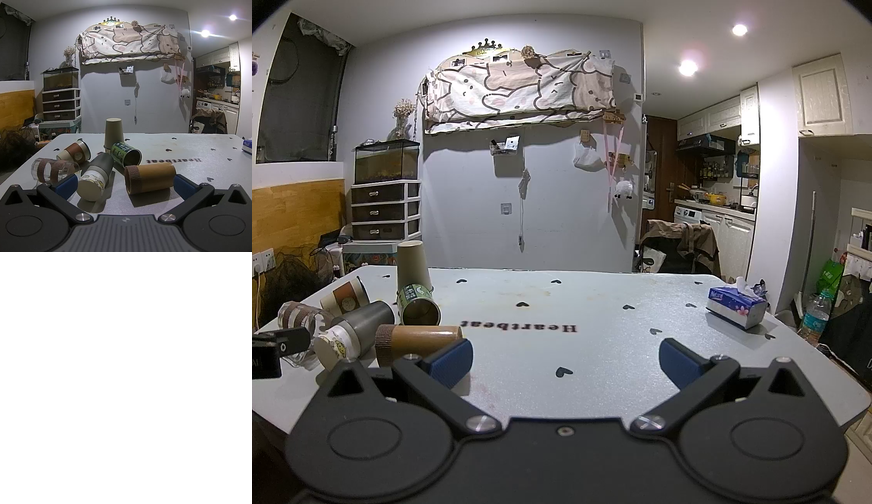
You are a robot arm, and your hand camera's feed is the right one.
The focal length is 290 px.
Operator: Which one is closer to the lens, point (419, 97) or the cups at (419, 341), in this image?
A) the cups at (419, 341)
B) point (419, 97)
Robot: A
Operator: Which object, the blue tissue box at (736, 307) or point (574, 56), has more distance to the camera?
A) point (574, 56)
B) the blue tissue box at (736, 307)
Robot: A
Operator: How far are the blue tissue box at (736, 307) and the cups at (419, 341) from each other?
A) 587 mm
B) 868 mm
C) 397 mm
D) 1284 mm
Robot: A
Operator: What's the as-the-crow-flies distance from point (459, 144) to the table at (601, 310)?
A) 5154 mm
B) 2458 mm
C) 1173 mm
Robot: C
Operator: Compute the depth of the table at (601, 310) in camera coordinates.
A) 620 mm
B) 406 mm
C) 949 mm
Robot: A
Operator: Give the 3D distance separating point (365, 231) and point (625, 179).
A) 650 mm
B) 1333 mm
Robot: B
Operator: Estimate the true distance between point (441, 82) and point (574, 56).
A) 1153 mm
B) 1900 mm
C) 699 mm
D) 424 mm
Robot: C
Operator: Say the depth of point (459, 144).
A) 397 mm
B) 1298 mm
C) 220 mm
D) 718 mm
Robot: B
